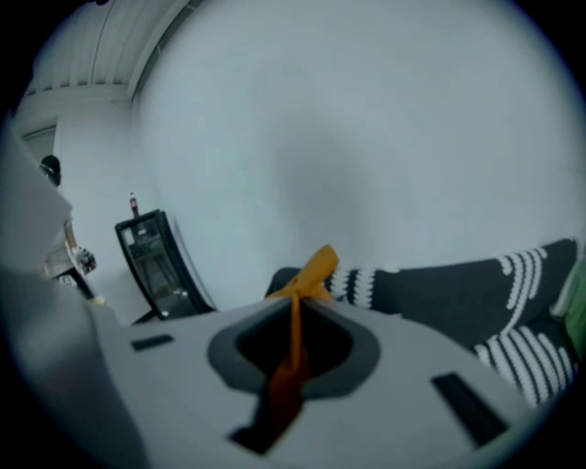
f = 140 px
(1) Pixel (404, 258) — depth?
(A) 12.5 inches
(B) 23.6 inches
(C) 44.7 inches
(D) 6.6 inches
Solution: (A) 12.5 inches
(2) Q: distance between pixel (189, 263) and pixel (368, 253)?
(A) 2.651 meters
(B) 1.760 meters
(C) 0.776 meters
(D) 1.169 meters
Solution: (D) 1.169 meters
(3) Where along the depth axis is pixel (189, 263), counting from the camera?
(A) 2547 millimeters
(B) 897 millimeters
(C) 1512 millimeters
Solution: (B) 897 millimeters
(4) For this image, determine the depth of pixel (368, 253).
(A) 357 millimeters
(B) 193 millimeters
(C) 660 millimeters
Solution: (A) 357 millimeters
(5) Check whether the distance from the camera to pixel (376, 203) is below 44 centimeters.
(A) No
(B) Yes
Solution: (B) Yes
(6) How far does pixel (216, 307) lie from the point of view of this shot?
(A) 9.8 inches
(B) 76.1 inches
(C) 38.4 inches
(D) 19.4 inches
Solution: (C) 38.4 inches
